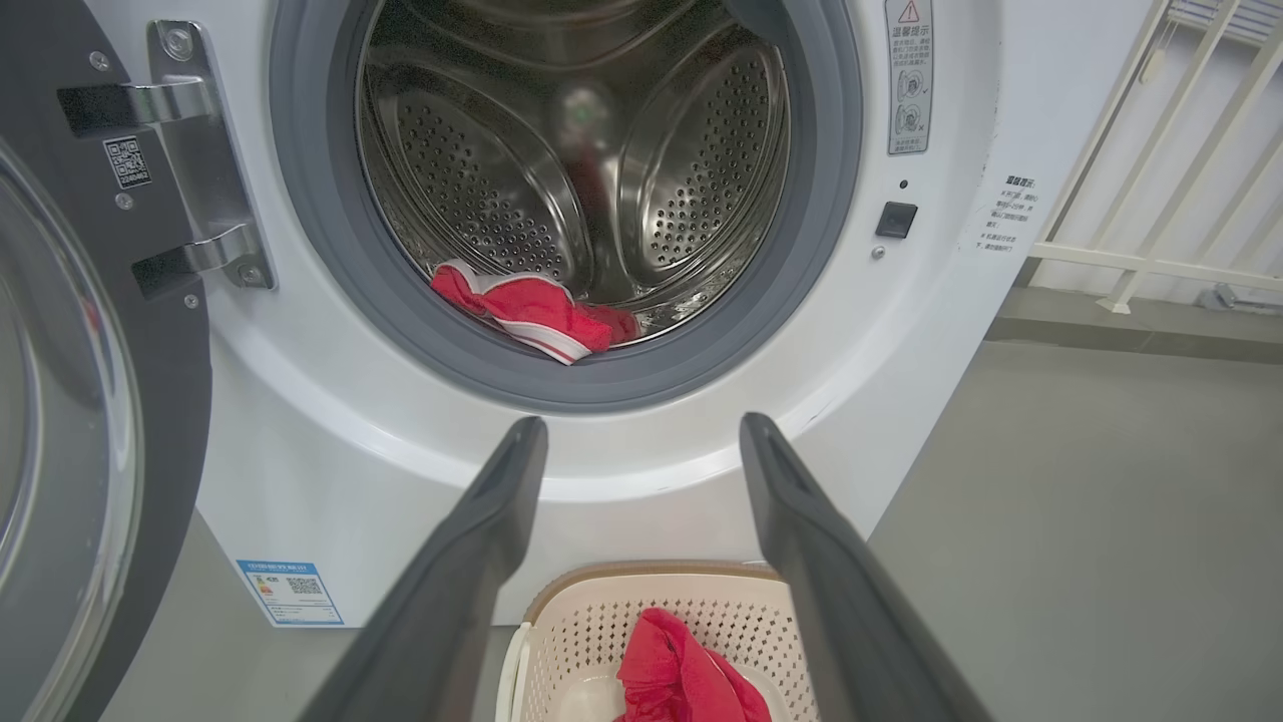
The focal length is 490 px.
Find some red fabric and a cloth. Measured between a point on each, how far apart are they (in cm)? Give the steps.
Red fabric: pixel (684, 685), depth ≈ 44.9 cm
Cloth: pixel (572, 329), depth ≈ 41.4 cm
Offset in the image plane ≈ 33.9 cm
Depth offset = 44.9 − 41.4 = 3.5 cm
Distance = √(offset in the image plane² + depth offset²) = √(33.9² + 3.5²) = 34.1 cm
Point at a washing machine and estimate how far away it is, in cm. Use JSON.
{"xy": [193, 101], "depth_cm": 23.7}
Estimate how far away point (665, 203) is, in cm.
64.1
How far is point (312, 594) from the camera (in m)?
0.460
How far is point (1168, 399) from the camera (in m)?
1.152
